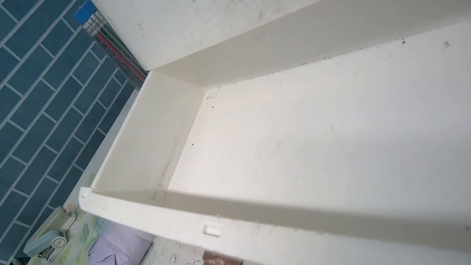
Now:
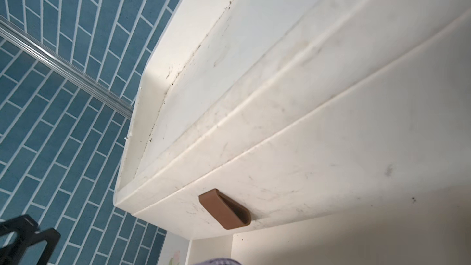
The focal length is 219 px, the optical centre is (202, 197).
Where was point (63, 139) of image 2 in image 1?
out of view
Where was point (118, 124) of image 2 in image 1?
out of view
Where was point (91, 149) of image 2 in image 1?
out of view
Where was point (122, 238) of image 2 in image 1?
[51, 117]
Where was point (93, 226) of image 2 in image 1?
[7, 84]
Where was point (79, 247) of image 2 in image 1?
out of view
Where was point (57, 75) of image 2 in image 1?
out of view
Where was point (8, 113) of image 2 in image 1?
out of view
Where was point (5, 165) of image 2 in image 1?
out of view
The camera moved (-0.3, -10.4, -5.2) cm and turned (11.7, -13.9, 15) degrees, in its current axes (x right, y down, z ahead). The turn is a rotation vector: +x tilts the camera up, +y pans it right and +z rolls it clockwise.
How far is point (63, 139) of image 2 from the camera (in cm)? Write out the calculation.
Match in image 1: out of view, so can't triangulate
Depth ≈ 67.0 cm
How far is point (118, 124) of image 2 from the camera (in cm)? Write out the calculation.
Match in image 1: out of view, so can't triangulate
Depth ≈ 78.4 cm
